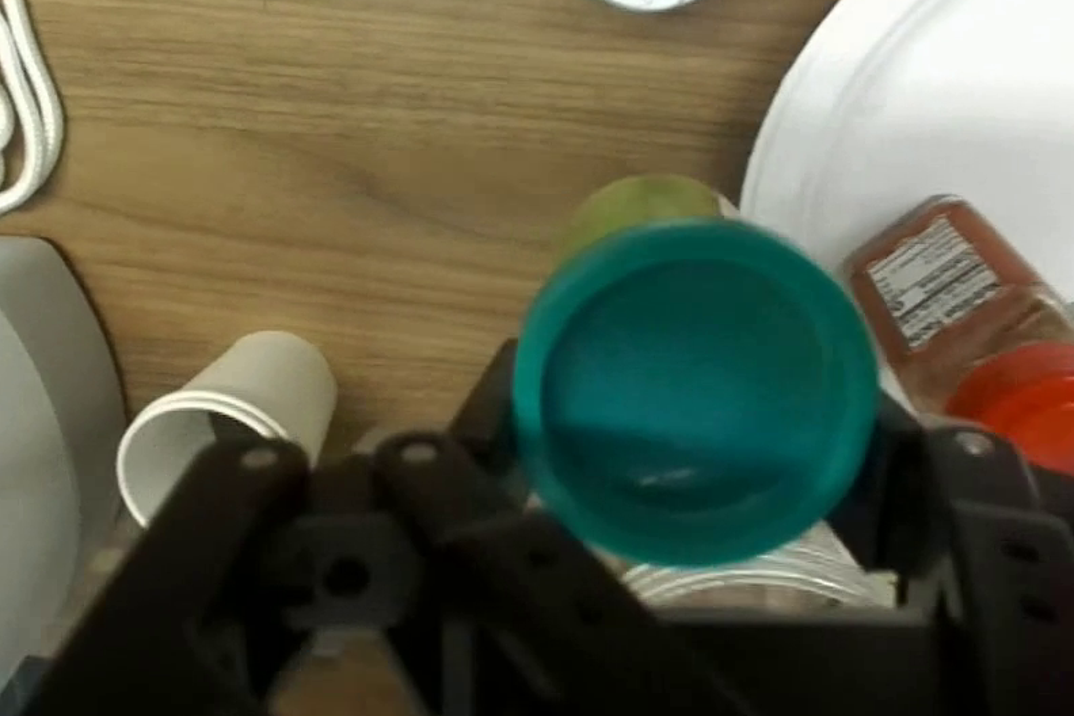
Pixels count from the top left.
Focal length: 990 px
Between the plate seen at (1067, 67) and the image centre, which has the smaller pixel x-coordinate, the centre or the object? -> the centre
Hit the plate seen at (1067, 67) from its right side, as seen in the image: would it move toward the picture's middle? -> yes
